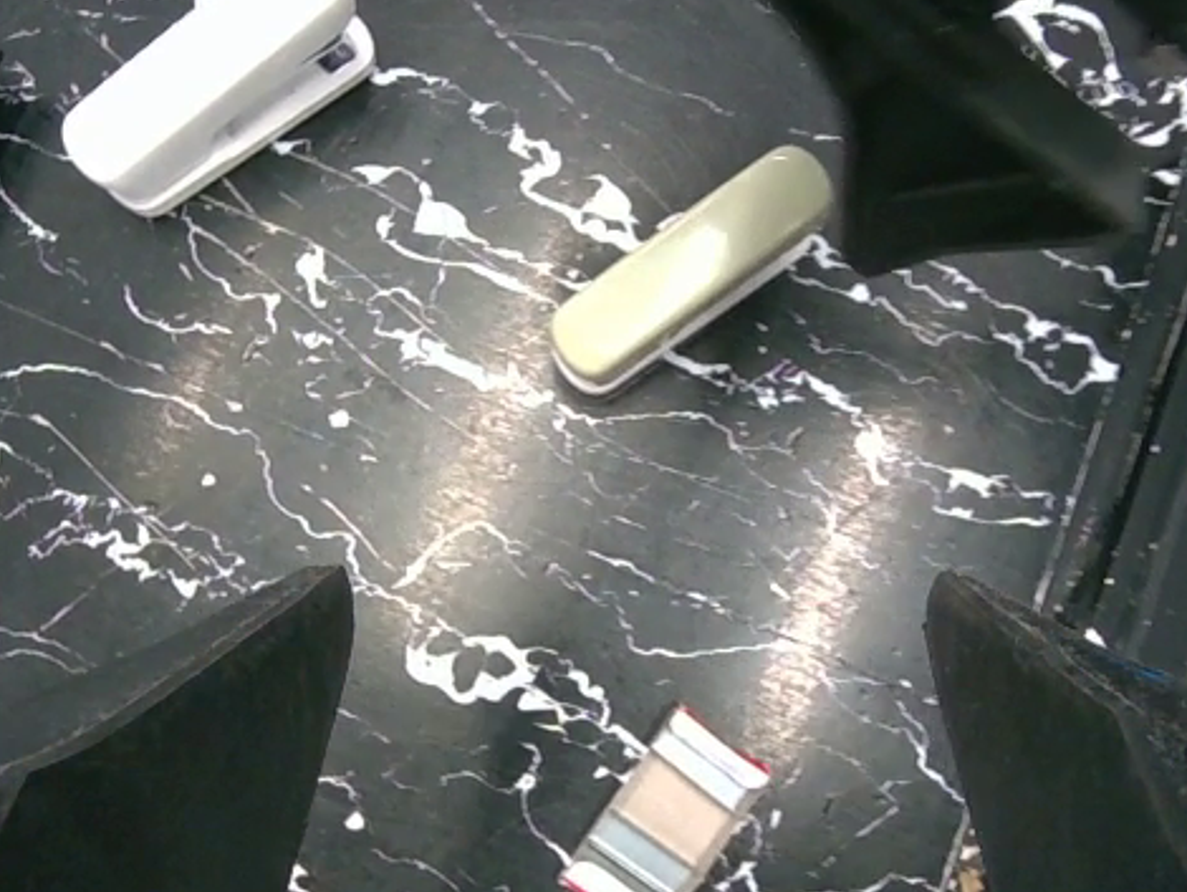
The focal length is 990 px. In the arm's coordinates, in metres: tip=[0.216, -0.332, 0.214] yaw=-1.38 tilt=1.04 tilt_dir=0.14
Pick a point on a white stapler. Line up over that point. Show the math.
White stapler: at (274, 46)
Where the gripper would land: (589, 618)
Error right in the image ~ -0.106 m
Error up in the image ~ 0.178 m
Image right, in the arm's axes = (cos(yaw), sin(yaw)) = (cos(-1.38), sin(-1.38)) = (0.190, -0.982)
Image up, in the arm's axes = (-sin(yaw), cos(yaw)) = (0.982, 0.190)
Move = error right * image right + error up * image up = -0.106 * (0.190, -0.982) + 0.178 * (0.982, 0.190) = (0.155, 0.138) m
New position = tip + move = (0.216, -0.332) + (0.155, 0.138) = (0.371, -0.194) m
Length of the move = sqrt(0.155**2 + 0.138**2) = 0.208 m
Lined up before the move (within 0.02 m)? 0.208 >= 0.02, so no
